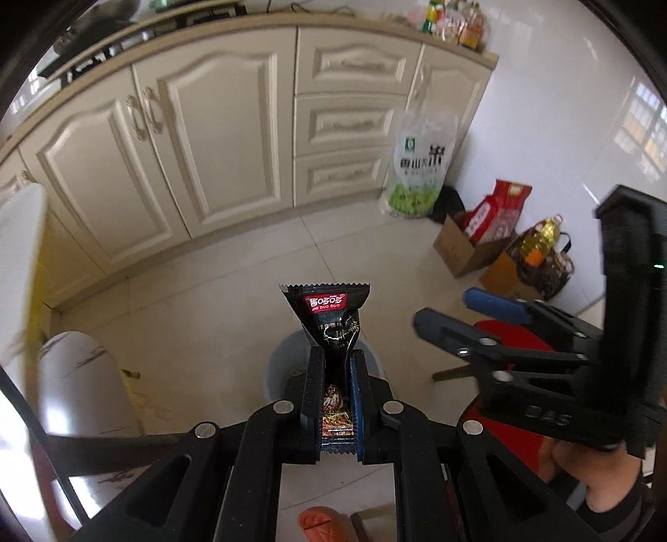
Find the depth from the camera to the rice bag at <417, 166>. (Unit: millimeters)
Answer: about 886mm
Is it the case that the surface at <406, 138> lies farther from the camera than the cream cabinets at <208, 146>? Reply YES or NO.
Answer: YES
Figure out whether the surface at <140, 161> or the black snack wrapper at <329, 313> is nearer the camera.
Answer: the black snack wrapper at <329, 313>
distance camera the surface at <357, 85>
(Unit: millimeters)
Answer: about 604mm
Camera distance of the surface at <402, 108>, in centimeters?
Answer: about 73.4cm
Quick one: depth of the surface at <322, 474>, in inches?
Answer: about 25.0in
